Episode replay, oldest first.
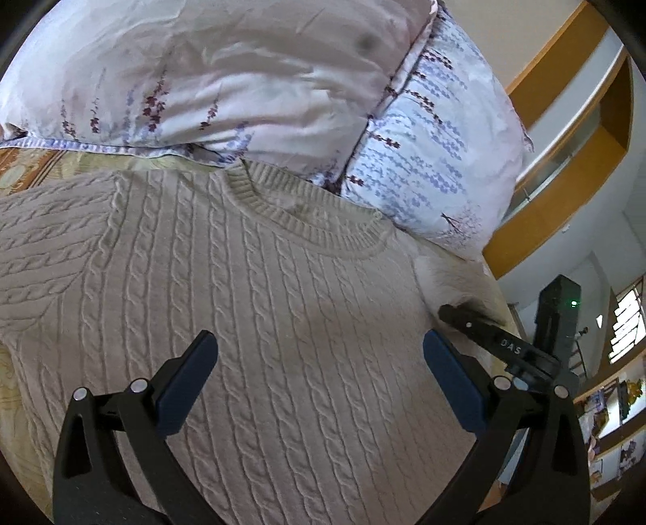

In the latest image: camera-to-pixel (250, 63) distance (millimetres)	162
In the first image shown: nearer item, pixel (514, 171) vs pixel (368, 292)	pixel (368, 292)
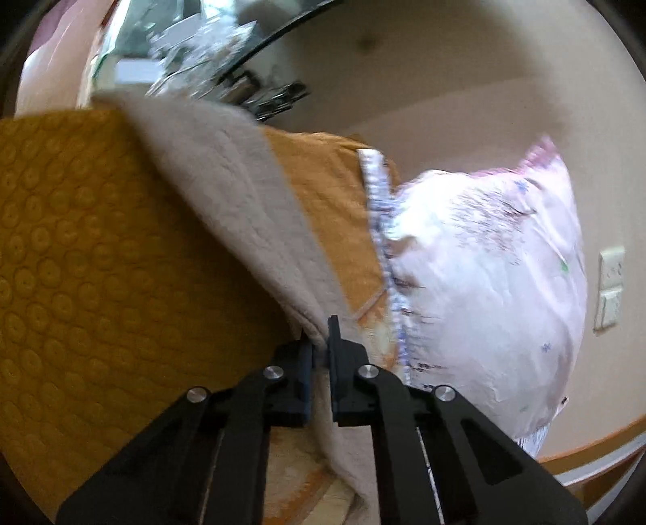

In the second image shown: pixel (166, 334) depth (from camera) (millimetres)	86
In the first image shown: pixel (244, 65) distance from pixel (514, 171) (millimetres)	502
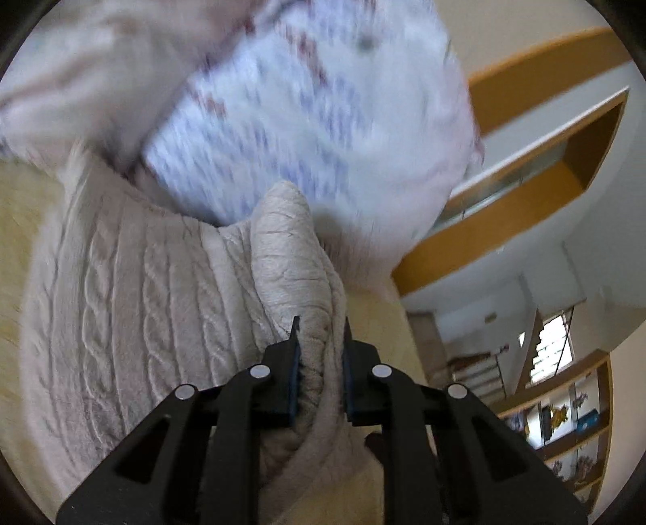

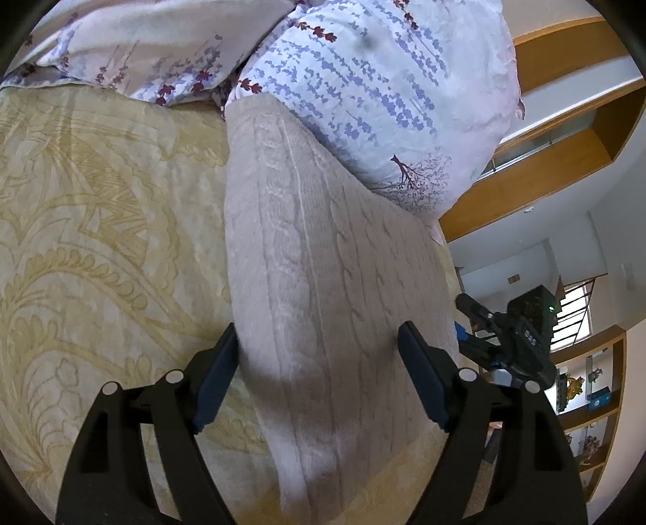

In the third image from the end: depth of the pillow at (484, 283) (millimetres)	255
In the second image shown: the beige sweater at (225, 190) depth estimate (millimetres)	99
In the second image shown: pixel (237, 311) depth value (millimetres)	119
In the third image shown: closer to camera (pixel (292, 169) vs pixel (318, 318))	pixel (318, 318)
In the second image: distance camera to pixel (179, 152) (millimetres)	86
